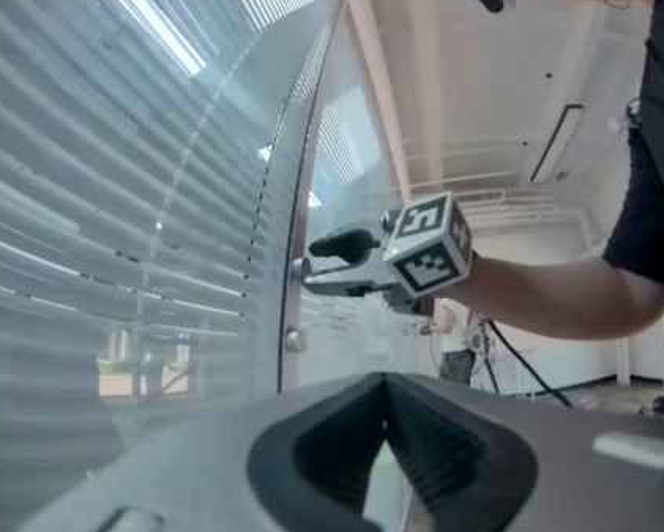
Under 6.3 ft from the camera, point [529, 224]? Answer yes or no.
Answer: no
Tell which is farther away: point [521, 100] or point [398, 297]. Answer in a sentence.
Answer: That would be point [521, 100].
Point [339, 133] is how far from the camera? Tell me briefly.
Answer: About 2.1 ft.
